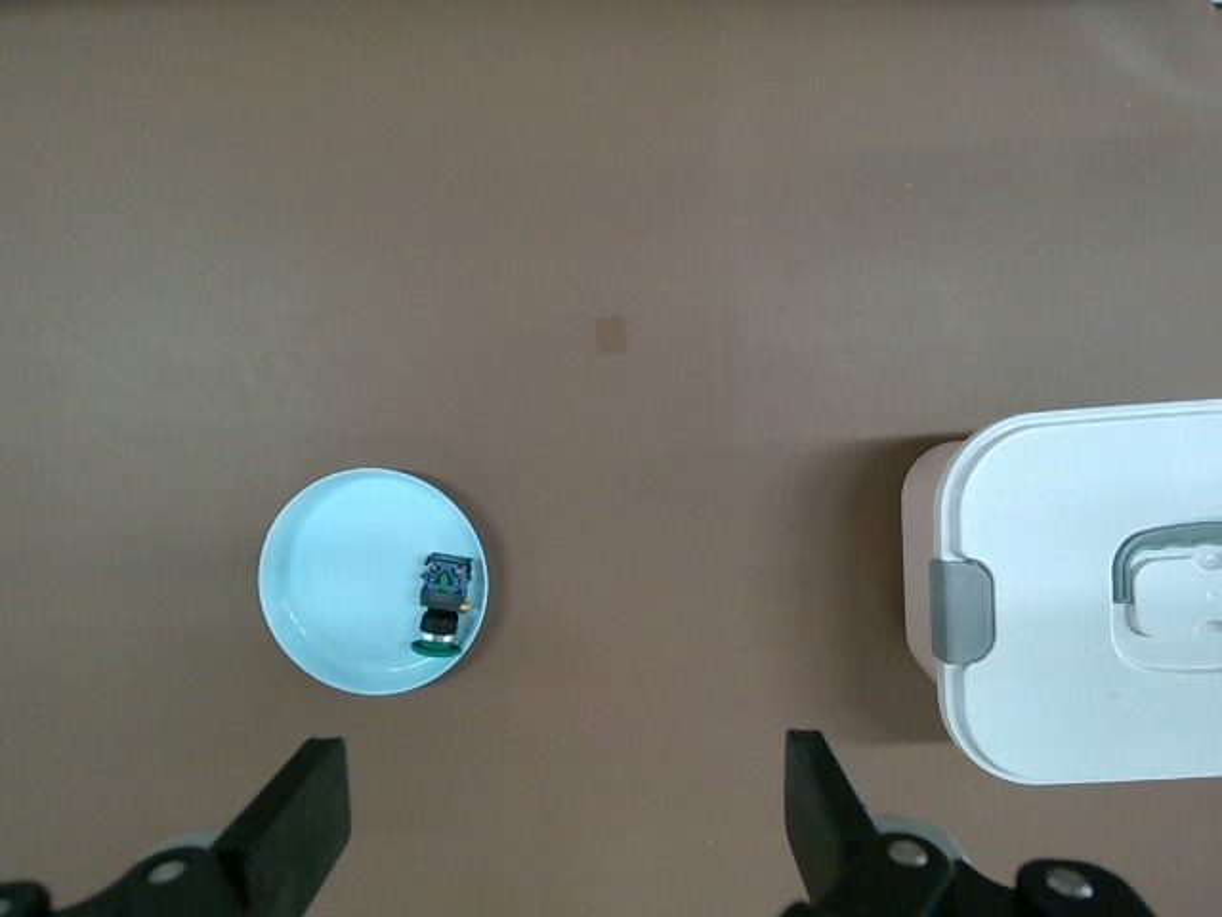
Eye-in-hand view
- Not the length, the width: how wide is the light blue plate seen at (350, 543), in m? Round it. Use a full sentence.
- The real-world width of the light blue plate seen at (350, 543) is close to 0.19 meters.
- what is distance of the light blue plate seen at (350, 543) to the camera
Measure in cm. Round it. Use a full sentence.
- The range from the camera to the light blue plate seen at (350, 543) is 61 centimeters.
